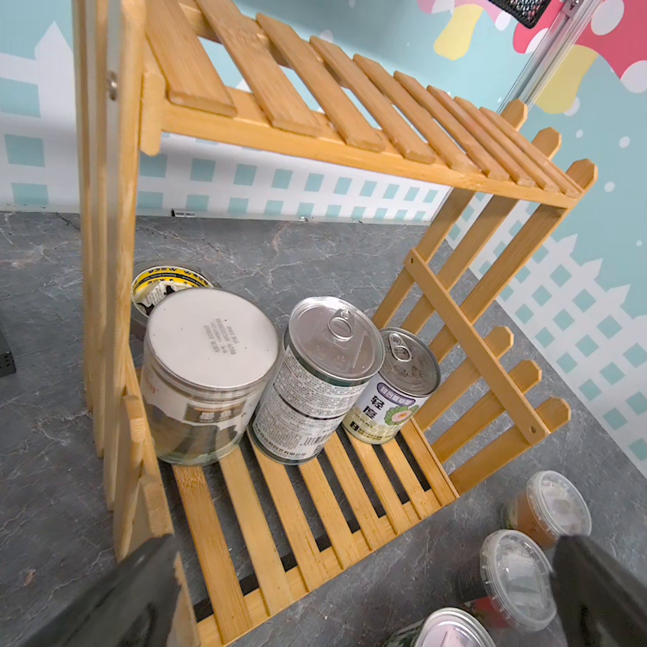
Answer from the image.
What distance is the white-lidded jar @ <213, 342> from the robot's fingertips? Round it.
8 inches
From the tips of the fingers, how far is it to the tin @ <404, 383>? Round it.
10 inches
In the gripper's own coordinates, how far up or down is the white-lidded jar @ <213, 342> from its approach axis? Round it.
1 inch down
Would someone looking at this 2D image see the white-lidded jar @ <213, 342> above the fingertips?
yes
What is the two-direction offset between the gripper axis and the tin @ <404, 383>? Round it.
right: 2 inches, down: 4 inches
